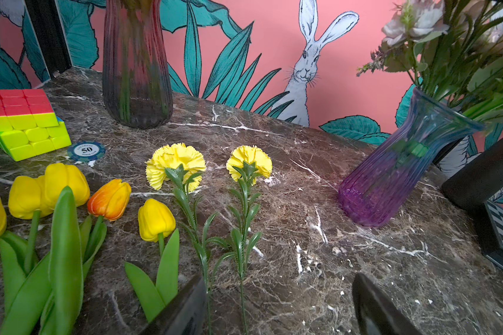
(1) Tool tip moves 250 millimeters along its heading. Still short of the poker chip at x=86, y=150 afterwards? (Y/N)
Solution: N
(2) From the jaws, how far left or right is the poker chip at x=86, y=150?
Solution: Left 10.5 inches
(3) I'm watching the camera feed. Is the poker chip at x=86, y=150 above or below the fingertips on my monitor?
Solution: Above
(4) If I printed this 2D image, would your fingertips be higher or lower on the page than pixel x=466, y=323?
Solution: Higher
